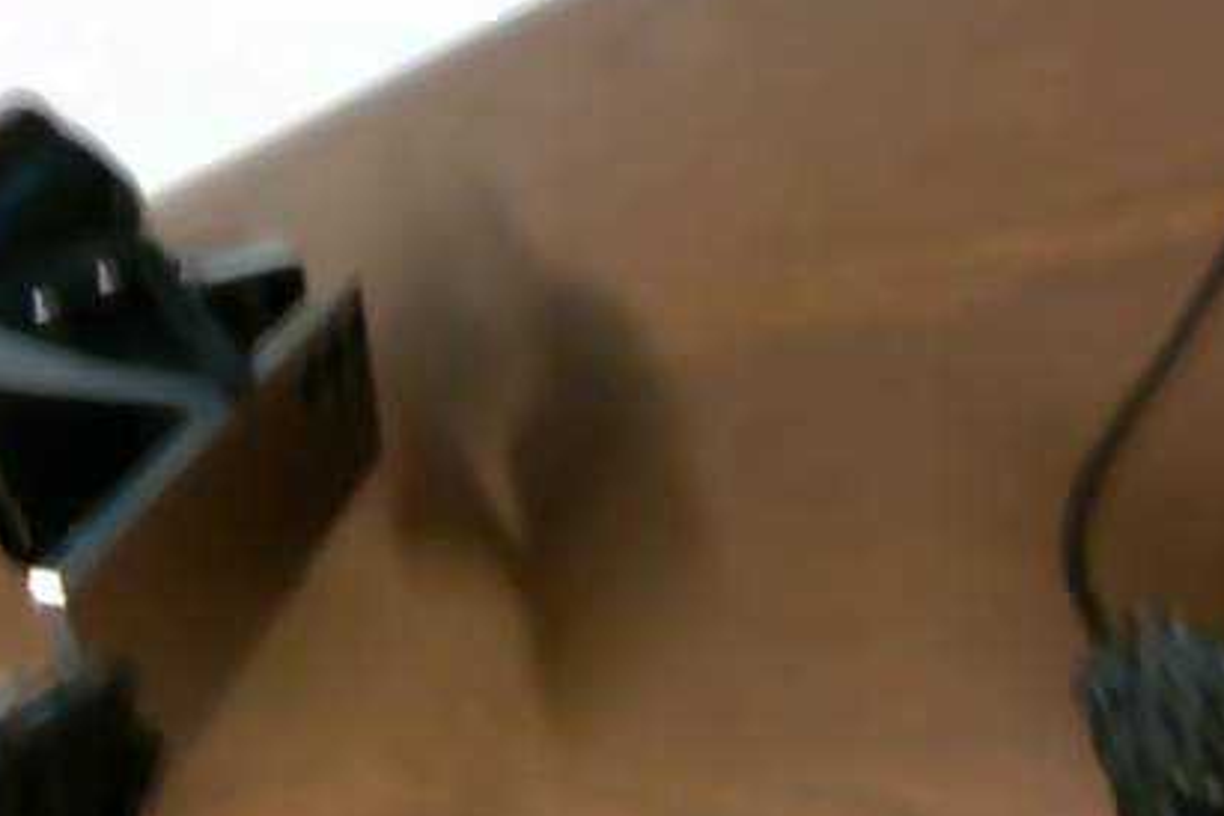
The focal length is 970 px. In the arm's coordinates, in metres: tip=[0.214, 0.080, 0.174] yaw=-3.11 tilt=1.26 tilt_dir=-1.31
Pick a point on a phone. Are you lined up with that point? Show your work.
Phone: at (224, 501)
Where the gripper would land if it went straight down: below the image
Error right in the image ≈ -0.153 m
Error up in the image ≈ 0.114 m
Image right, in the arm's axes = (cos(yaw), sin(yaw)) = (cos(-3.11), sin(-3.11)) = (-1.000, -0.032)
Image up, in the arm's axes = (-sin(yaw), cos(yaw)) = (0.032, -1.000)
Move = error right · image right + error up · image up = -0.153 · (-1.000, -0.032) + 0.114 · (0.032, -1.000) = (0.157, -0.109) m
Target = tip + move = (0.214, 0.080) + (0.157, -0.109) = (0.371, -0.029) m
Distance to move = √(0.157² + (-0.109)²) = 0.191 m
Lined up (within 0.02 m)? 0.191 ≥ 0.02, so no
